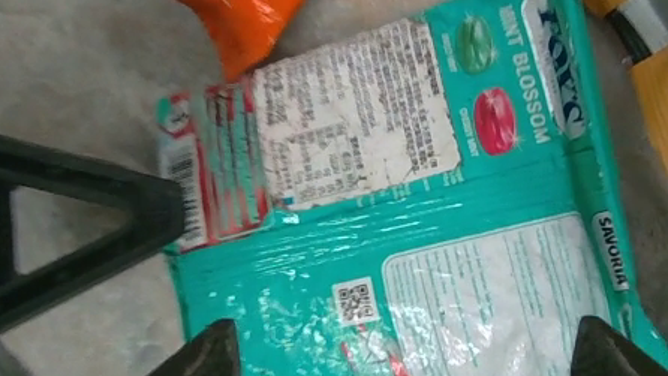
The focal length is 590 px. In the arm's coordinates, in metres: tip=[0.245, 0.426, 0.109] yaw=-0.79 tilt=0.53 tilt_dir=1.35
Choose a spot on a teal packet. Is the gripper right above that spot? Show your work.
Teal packet: pixel (408, 235)
Going straight down, the gripper lands at: (479, 262)
Gap right in the image ≈ -0.020 m
Gap up in the image ≈ 0.006 m
Image right, in the arm's axes = (cos(yaw), sin(yaw)) = (cos(-0.79), sin(-0.79)) = (0.704, -0.710)
Image up, in the arm's axes = (-sin(yaw), cos(yaw)) = (0.710, 0.704)
Move = gap right × image right + gap up × image up = -0.020 × (0.704, -0.710) + 0.006 × (0.710, 0.704) = (-0.010, 0.018) m
Target = tip + move = (0.245, 0.426) + (-0.010, 0.018) = (0.235, 0.444) m
Length of the move = √((-0.010)² + 0.018²) = 0.021 m
Lined up (within 0.02 m)? 0.021 ≥ 0.02, so no
